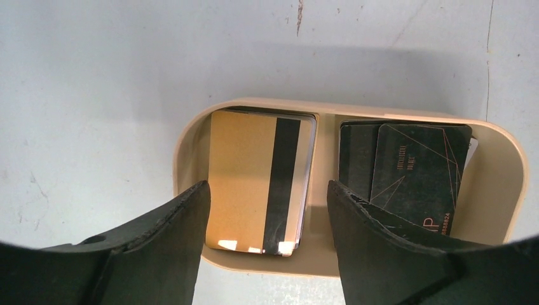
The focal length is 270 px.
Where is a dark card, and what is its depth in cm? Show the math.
Location: (421, 149)
Opposite edges: (375, 162), (460, 180)
Size in pixels = √((460 - 375)² + (180 - 162)²) = 87 px
Actual size ≈ 5.4 cm
Depth = focal length · actual size / size in pixels = 270 · 5.4 / 87 = 16.8 cm
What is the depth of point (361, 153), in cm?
16.4
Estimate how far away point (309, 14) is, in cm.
16.5
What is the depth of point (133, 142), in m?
0.192
